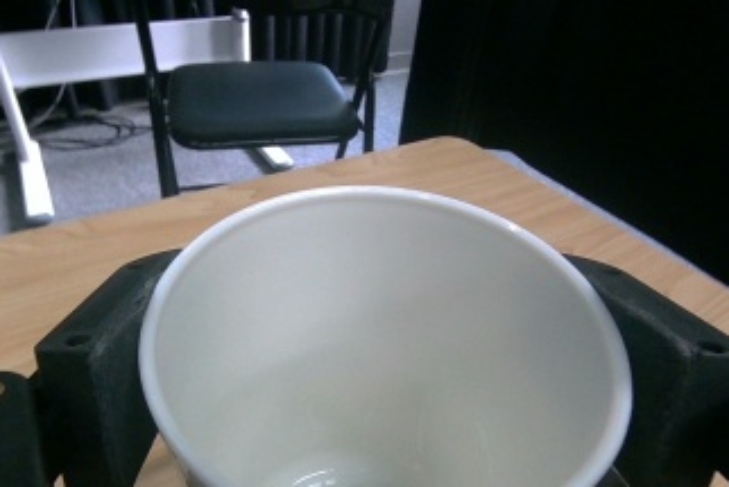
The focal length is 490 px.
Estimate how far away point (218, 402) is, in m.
0.094
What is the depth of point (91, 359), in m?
0.064
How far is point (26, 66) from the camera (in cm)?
150.5
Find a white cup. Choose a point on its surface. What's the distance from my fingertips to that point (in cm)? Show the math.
Where the fingertips would meet: pixel (361, 300), depth ≈ 11.4 cm
White cup: pixel (383, 365), depth ≈ 11.3 cm
Forward = object depth - fingertip depth = 11.3 - 11.4 = -0.1 cm
Right of the fingertips ≈ 0.5 cm
Down from the fingertips ≈ 1.5 cm
Total distance = √(forward² + right² + down²) = √((-0.1)² + 0.5² + 1.5²) = 1.6 cm
